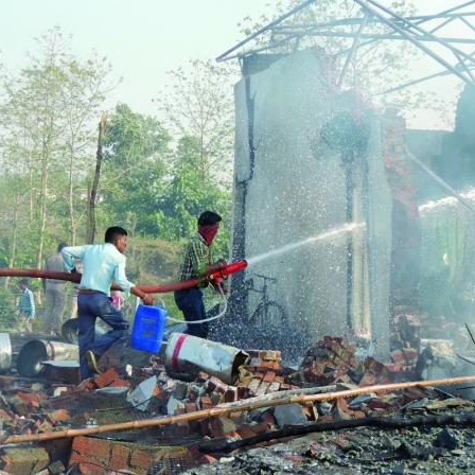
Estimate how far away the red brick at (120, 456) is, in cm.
468.0
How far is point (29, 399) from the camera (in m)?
6.227
